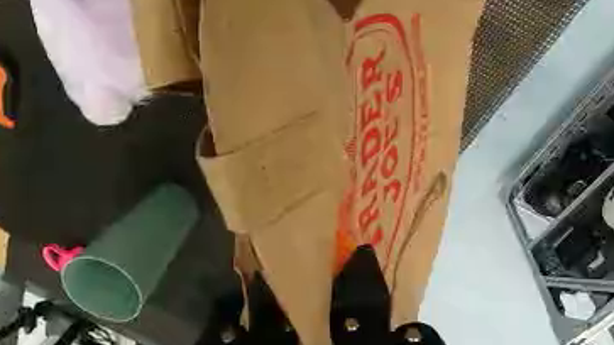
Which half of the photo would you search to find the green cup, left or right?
Left
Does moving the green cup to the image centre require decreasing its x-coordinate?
No
